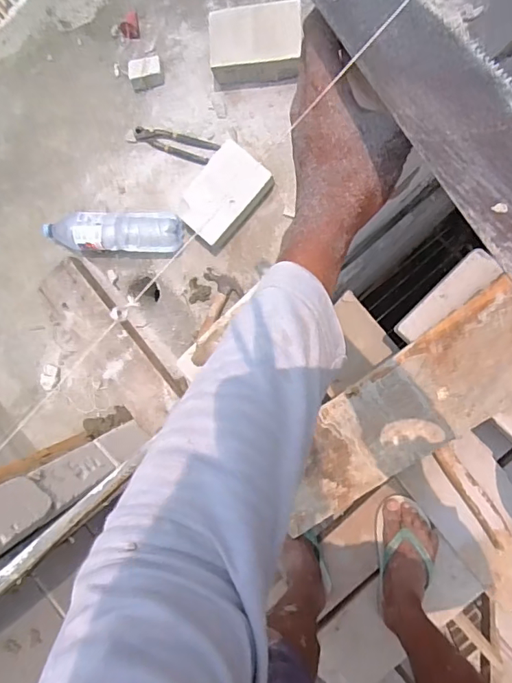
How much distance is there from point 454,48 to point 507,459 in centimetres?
85.2

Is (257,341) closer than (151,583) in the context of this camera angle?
No

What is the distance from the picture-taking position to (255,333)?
0.30m

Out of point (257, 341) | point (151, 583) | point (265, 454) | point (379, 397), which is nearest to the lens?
point (151, 583)

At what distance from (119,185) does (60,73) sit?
0.30 meters

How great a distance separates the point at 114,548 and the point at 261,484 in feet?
0.26

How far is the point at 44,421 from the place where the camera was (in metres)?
1.28

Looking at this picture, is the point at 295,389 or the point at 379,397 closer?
the point at 295,389

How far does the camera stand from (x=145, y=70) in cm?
108.7

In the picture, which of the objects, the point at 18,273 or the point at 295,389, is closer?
the point at 295,389

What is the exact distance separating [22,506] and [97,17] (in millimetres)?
1103

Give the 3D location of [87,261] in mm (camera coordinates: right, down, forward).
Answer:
(-416, -197, 1184)

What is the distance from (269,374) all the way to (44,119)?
1147mm

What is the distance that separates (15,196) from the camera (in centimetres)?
118.5

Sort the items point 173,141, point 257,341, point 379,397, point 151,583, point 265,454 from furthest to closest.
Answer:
point 173,141
point 379,397
point 257,341
point 265,454
point 151,583

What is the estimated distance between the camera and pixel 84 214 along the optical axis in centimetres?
110.1

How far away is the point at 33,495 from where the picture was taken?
70.6 cm

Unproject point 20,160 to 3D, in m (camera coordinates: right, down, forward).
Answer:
(-0.575, -0.441, 1.170)

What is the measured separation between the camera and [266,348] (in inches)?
11.46

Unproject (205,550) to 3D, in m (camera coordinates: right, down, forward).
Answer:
(-0.025, 0.102, 0.236)

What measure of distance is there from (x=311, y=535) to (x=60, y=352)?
730 mm

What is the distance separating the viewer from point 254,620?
0.747ft

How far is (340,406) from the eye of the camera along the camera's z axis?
88.3 cm
